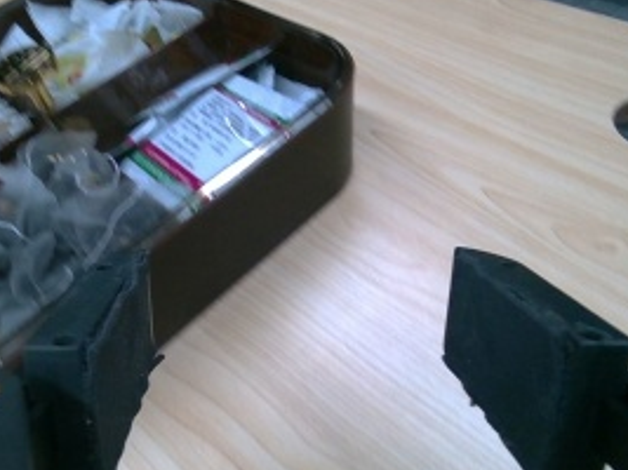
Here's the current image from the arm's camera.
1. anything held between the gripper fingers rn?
no, nothing
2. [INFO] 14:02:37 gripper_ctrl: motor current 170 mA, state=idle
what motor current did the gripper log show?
170 mA
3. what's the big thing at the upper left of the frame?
dark brown box with compartments
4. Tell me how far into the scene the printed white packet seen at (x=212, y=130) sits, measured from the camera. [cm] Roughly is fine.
about 25 cm
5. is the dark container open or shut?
It's open, with its contents visible from above.
